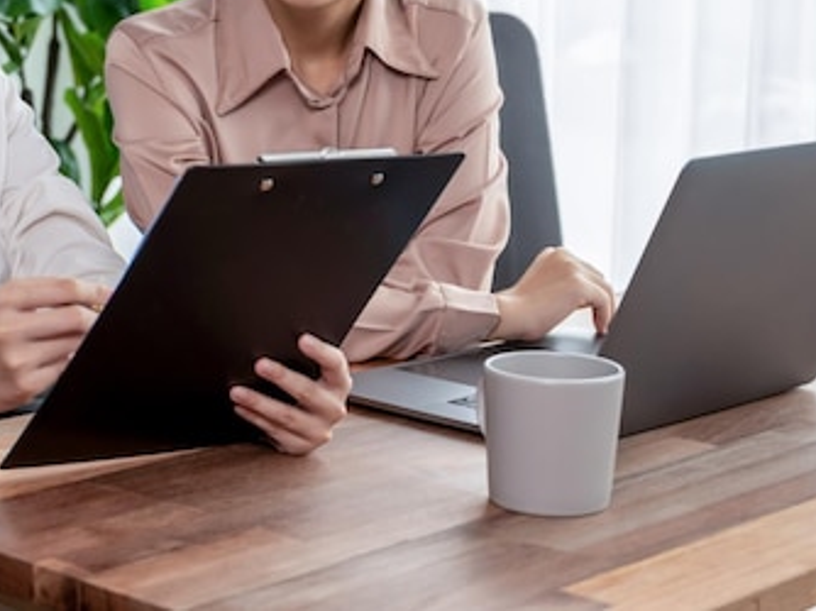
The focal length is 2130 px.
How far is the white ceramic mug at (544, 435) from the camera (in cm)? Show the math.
Endpoints: (549, 351), (549, 516)
Physical span: about 10.7 cm
Span in the image = 516 - 351 = 165 px
Distance = focal length * physical span / span in the image = 2130 * 10.7 / 165 = 138.1 cm
